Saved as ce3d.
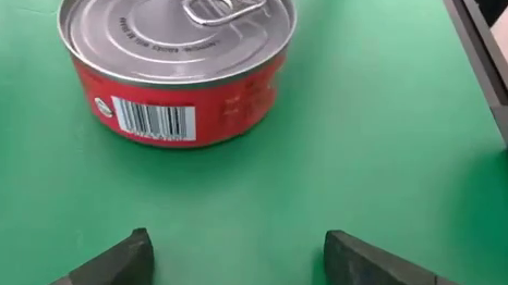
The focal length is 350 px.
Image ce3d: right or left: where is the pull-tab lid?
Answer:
Left
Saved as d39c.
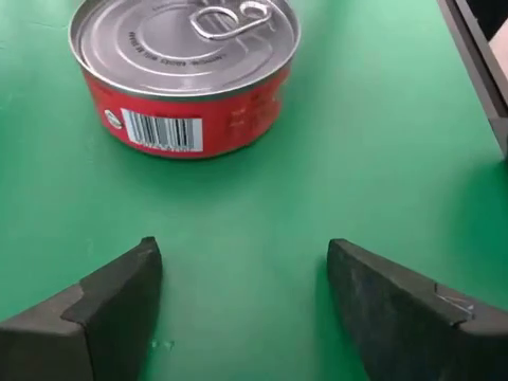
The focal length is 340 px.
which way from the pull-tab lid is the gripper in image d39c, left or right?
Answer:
Right
